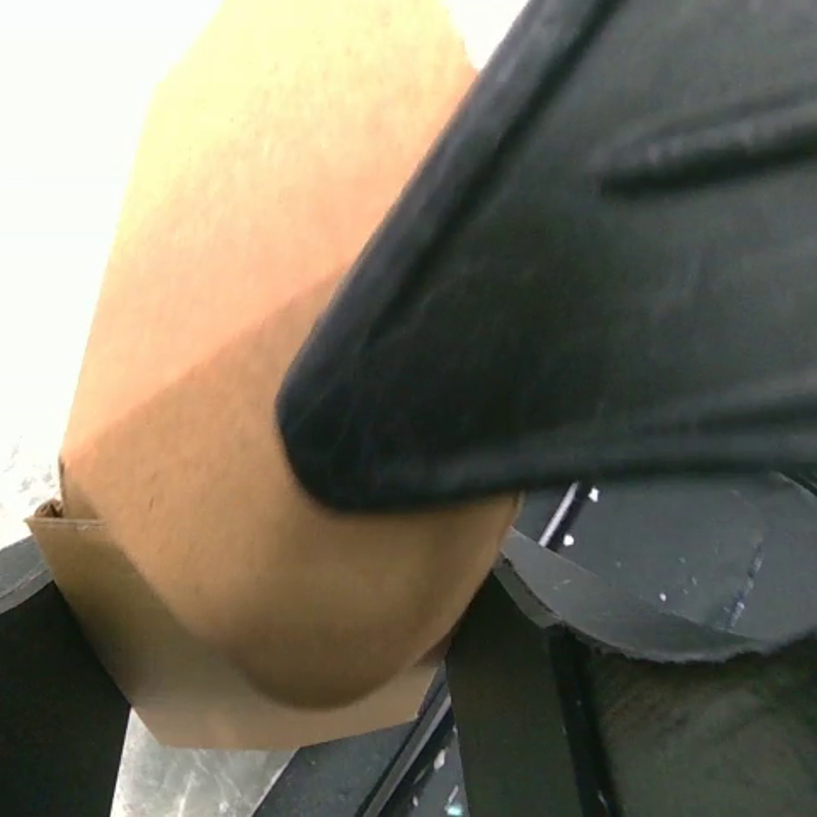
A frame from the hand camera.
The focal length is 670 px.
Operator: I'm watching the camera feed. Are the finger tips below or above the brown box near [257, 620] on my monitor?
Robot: above
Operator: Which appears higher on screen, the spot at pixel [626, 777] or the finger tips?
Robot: the finger tips
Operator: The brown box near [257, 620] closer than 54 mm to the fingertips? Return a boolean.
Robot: false
